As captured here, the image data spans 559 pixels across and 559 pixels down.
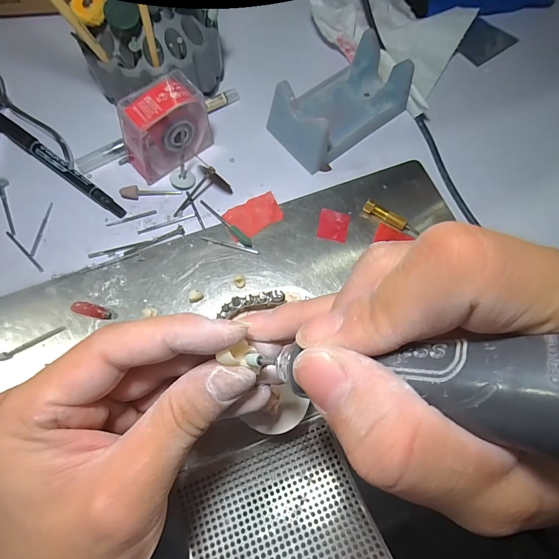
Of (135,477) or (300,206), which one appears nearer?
(135,477)

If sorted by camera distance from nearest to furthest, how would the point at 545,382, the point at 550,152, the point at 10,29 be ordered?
the point at 545,382 < the point at 550,152 < the point at 10,29

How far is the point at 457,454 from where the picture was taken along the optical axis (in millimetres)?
76

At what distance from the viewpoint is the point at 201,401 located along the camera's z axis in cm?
12.7

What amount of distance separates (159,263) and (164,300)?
0.029 metres

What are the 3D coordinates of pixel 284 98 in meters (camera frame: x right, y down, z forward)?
(0.004, -0.133, 0.255)

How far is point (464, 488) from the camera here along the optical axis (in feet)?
0.251

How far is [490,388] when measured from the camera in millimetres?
76

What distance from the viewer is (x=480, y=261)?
0.073 m

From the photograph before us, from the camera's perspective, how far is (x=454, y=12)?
0.318m

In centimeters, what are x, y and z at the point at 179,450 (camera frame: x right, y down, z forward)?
(-3.6, 6.1, 12.2)

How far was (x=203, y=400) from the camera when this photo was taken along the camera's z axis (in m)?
0.127

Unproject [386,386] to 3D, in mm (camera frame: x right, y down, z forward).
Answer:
(25, 25, 81)

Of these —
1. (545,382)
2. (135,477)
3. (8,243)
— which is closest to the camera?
(545,382)

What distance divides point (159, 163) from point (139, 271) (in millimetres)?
91

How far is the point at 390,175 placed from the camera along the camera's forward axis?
0.281 m

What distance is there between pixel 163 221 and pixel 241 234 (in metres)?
0.061

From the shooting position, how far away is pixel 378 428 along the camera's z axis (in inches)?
3.01

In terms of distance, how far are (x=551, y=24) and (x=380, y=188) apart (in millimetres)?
262

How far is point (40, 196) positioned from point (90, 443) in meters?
0.219

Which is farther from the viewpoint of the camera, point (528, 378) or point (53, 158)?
point (53, 158)

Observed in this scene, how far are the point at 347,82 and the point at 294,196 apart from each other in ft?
0.383

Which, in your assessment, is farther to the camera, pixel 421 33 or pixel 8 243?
pixel 421 33
